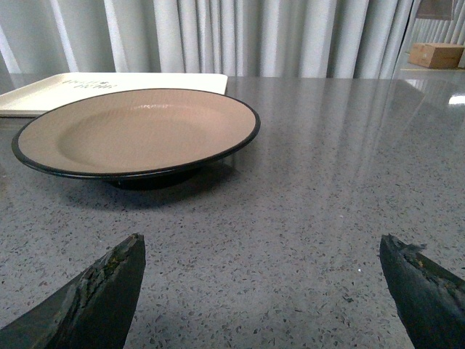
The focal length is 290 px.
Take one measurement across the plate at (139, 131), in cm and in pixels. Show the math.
Actual size ≈ 20.6 cm
Edges: (11, 145), (257, 133)
Size in the image = √((257 − 11)² + (145 − 133)²) = 246 px
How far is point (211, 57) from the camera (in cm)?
67.7
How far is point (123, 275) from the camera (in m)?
0.083
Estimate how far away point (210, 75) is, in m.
0.643
